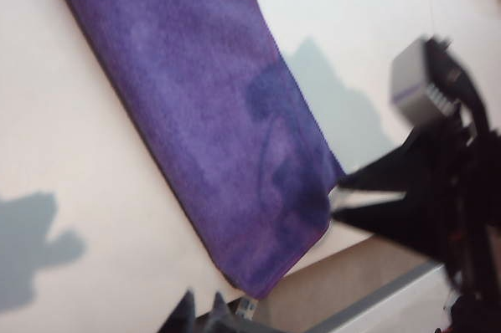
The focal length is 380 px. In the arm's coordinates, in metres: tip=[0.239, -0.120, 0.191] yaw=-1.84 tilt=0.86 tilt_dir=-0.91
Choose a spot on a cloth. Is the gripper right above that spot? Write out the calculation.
Cloth: pixel (207, 120)
Spot straight below the gripper: (65, 245)
Gap right in the picture ≈ 0.090 m
Gap up in the picture ≈ 0.090 m
Picture right, in the arm's axes = (cos(yaw), sin(yaw)) = (cos(-1.84), sin(-1.84)) = (-0.266, -0.964)
Picture up, in the arm's axes = (-sin(yaw), cos(yaw)) = (0.964, -0.266)
Move = gap right × picture right + gap up × picture up = 0.090 × (-0.266, -0.964) + 0.090 × (0.964, -0.266) = (0.063, -0.111) m
Target = tip + move = (0.239, -0.120) + (0.063, -0.111) = (0.302, -0.231) m
Length of the move = √(0.063² + (-0.111)²) = 0.128 m
Lined up (within 0.02 m)? 0.128 ≥ 0.02, so no
